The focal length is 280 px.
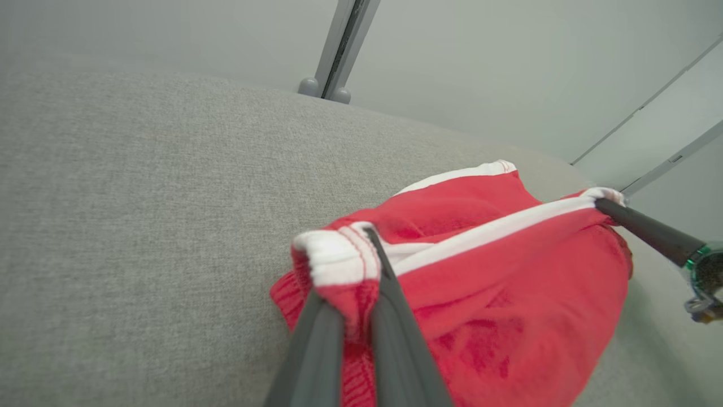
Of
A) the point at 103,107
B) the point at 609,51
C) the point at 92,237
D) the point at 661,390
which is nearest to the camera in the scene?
the point at 92,237

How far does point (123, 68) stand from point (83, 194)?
0.14 m

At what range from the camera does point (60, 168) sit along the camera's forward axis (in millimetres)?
127

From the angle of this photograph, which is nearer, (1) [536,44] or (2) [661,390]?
(2) [661,390]

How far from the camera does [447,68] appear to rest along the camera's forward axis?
633 millimetres

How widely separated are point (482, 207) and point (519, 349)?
0.10m

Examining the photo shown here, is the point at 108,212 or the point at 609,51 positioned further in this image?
the point at 609,51

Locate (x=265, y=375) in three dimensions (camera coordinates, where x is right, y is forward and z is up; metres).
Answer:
(-0.039, 0.108, -0.064)

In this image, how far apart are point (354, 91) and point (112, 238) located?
591 millimetres

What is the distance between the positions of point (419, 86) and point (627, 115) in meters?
0.87

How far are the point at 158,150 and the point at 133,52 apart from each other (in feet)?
1.50

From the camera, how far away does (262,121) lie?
21.8cm

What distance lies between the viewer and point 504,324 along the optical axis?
15.6 centimetres

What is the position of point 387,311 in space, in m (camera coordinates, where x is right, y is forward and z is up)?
(0.006, 0.068, -0.024)

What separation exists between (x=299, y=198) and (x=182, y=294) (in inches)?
3.27

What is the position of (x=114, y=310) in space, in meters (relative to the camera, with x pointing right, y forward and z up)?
(-0.094, 0.101, -0.036)

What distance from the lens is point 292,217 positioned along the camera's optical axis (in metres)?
0.16

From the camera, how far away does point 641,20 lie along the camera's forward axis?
64.6cm

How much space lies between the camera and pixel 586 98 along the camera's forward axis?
0.83 metres

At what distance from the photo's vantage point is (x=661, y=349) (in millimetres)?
249

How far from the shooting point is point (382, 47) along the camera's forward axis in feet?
1.83

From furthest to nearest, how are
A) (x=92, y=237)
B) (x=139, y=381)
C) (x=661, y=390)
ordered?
(x=661, y=390), (x=92, y=237), (x=139, y=381)

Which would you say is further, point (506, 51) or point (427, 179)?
point (506, 51)
